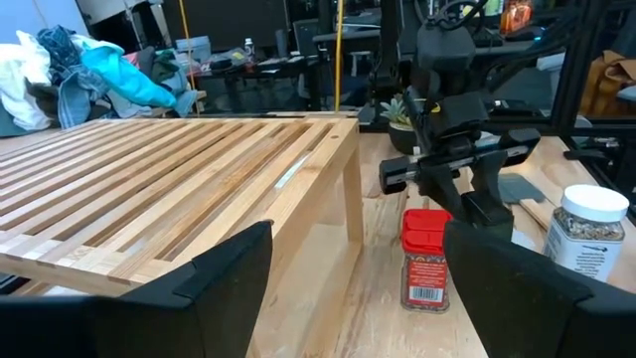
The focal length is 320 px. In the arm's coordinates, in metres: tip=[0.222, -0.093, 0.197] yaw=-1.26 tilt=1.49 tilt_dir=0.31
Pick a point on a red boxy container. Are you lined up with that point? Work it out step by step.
Red boxy container: at (424, 268)
Spot straight below the gripper: (351, 316)
Gap right in the picture ≈ 0.077 m
Gap up in the picture ≈ 0.143 m
Picture right, in the arm's axes = (cos(yaw), sin(yaw)) = (cos(-1.26), sin(-1.26)) = (0.306, -0.952)
Picture up, in the arm's axes = (-sin(yaw), cos(yaw)) = (0.952, 0.306)
Move = gap right × picture right + gap up × picture up = 0.077 × (0.306, -0.952) + 0.143 × (0.952, 0.306) = (0.160, -0.030) m
Goal = tip + move = (0.222, -0.093) + (0.160, -0.030) = (0.382, -0.123) m
Distance to move = √(0.160² + (-0.030)²) = 0.163 m
Lined up (within 0.02 m)? 0.163 ≥ 0.02, so no
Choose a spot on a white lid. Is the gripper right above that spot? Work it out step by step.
White lid: at (594, 203)
Spot straight below the gripper: (351, 316)
Gap right in the picture ≈ 0.220 m
Gap up in the picture ≈ 0.149 m
Picture right, in the arm's axes = (cos(yaw), sin(yaw)) = (cos(-1.26), sin(-1.26)) = (0.306, -0.952)
Picture up, in the arm's axes = (-sin(yaw), cos(yaw)) = (0.952, 0.306)
Move = gap right × picture right + gap up × picture up = 0.220 × (0.306, -0.952) + 0.149 × (0.952, 0.306) = (0.209, -0.164) m
Goal = tip + move = (0.222, -0.093) + (0.209, -0.164) = (0.431, -0.257) m
Distance to move = √(0.209² + (-0.164)²) = 0.266 m
Lined up (within 0.02 m)? 0.266 ≥ 0.02, so no
